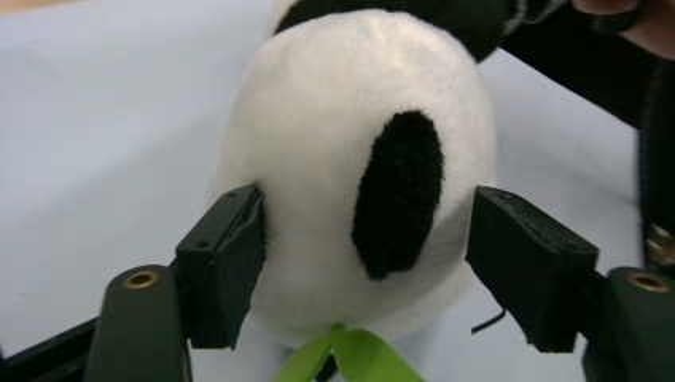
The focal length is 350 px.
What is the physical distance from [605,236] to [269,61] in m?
0.334

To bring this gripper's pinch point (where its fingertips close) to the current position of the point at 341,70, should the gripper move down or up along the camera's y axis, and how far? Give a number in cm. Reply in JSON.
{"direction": "up", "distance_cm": 4.8}

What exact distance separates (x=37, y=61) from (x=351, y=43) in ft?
0.759

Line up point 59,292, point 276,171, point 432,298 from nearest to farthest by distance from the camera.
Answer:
point 276,171, point 432,298, point 59,292

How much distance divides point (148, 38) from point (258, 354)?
9.87 inches

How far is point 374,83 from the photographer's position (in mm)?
114

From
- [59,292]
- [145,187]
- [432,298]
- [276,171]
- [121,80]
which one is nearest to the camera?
[276,171]

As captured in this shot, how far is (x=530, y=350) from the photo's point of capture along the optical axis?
0.213 meters

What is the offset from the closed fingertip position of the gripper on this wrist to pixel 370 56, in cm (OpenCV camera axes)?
(0.1, -5.2, 0.2)

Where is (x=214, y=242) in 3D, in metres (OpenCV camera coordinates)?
(-0.025, 0.010, 0.070)

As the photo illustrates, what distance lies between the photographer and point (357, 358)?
0.313ft

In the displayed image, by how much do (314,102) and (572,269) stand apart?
0.276ft

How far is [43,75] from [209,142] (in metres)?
0.111

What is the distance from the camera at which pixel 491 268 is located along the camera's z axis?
8.9 centimetres

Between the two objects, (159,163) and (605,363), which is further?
(159,163)

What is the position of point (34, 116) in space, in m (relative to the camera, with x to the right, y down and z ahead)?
(-0.178, -0.044, 0.201)

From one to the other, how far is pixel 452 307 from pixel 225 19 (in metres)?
0.310

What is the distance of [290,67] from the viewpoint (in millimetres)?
118

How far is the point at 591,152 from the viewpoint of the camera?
0.391 m

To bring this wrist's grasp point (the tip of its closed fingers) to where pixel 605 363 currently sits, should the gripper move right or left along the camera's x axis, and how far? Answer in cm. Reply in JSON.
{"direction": "right", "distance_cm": 3.7}

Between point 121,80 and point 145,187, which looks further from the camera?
point 121,80

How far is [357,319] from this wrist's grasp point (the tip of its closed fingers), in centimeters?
3.6

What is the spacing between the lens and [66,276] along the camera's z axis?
160 millimetres

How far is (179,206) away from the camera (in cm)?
19.7

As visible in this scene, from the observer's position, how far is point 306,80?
116 mm

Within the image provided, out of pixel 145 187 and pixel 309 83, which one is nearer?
pixel 309 83

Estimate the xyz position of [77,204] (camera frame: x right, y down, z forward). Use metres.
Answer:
(-0.137, 0.007, 0.180)
